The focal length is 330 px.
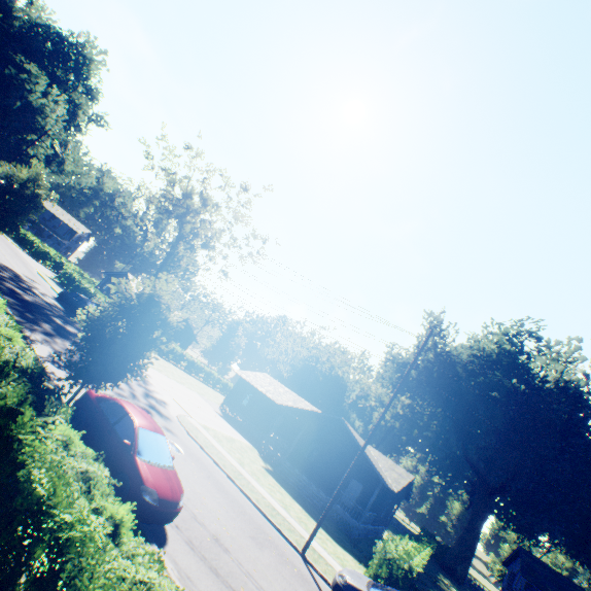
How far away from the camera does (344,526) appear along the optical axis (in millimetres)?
24321

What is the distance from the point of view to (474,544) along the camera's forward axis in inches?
1810

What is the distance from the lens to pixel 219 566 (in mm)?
8945

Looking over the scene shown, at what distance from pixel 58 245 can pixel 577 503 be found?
9505 cm

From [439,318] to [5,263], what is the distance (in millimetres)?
57140

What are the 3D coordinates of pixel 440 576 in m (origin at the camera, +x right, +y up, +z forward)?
(16.51, -32.30, 38.22)

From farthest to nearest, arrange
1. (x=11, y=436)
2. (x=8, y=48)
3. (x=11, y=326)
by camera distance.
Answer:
1. (x=8, y=48)
2. (x=11, y=326)
3. (x=11, y=436)

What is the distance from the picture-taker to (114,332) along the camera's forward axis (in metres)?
9.99

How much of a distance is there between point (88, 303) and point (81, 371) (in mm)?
23713

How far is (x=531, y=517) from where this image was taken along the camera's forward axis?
40.7m

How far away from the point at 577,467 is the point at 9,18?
85351 millimetres

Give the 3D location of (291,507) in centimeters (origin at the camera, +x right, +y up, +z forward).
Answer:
(-27, -1307, 2019)

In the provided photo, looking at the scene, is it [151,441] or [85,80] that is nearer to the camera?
[151,441]

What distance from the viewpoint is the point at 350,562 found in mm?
18081

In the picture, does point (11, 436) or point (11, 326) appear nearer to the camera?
point (11, 436)

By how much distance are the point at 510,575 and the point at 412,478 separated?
44.9 ft

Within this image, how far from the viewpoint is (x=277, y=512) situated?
16.8m

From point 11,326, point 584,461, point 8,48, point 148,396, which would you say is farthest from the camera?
point 584,461

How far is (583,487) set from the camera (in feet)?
127

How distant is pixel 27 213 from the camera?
2155cm

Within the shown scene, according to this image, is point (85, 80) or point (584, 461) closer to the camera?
point (584, 461)

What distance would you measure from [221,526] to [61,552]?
883 cm

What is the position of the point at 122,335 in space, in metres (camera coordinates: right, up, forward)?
(-5.33, -1.23, 9.89)
